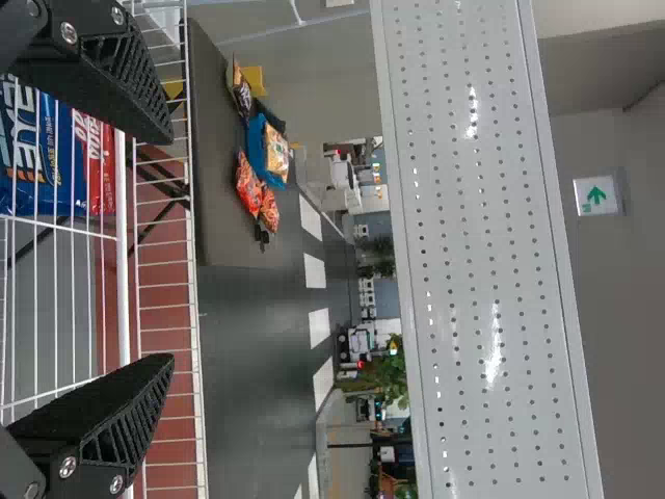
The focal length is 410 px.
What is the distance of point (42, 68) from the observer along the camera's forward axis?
0.353ft

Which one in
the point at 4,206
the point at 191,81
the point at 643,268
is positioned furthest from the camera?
the point at 643,268

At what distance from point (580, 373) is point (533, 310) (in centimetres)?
8.2

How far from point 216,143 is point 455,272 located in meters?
1.085

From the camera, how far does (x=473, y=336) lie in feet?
1.486

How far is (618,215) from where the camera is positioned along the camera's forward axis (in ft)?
7.338

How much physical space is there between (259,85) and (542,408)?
1.644 meters

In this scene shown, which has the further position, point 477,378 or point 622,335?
point 622,335

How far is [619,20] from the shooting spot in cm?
151.6

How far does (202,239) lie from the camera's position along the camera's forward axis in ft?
3.914

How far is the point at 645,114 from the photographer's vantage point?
210.7 cm

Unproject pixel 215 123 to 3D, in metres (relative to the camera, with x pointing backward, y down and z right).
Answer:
(-1.345, -0.409, -0.400)

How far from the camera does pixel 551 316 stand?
0.447 m

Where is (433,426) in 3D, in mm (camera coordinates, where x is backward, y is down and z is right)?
(-446, 197, 106)

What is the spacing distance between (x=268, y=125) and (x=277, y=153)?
0.116 meters

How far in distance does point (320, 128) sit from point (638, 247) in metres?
1.815

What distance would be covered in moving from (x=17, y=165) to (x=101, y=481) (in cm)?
46.3

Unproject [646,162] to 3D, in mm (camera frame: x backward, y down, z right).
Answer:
(-2110, -441, 1611)

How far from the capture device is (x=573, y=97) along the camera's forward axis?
6.785ft

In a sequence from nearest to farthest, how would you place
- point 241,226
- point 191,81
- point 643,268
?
point 191,81 → point 241,226 → point 643,268

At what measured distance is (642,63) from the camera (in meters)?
1.775

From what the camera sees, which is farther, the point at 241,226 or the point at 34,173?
the point at 241,226
